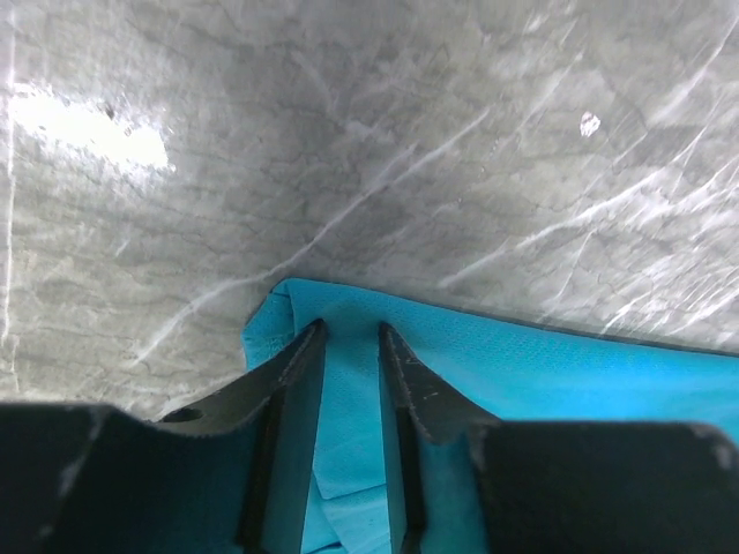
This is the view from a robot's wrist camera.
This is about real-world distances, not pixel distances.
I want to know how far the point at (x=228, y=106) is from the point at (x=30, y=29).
4 cm.
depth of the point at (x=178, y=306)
14 cm.
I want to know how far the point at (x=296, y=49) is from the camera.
10 cm.
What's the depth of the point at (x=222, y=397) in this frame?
8 cm.
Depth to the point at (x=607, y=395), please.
20 cm.
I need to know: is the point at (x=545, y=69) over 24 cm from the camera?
No.
